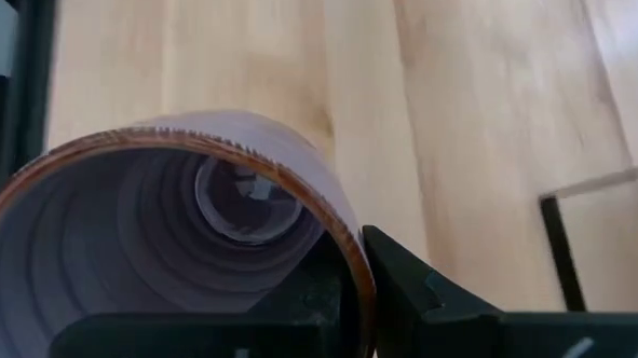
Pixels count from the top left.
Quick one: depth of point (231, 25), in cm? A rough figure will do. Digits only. 20
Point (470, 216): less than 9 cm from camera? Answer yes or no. no
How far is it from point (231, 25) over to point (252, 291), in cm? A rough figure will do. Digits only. 15
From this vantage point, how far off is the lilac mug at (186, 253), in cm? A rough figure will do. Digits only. 13
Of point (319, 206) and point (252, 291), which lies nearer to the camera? point (319, 206)
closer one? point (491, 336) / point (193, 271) point (491, 336)
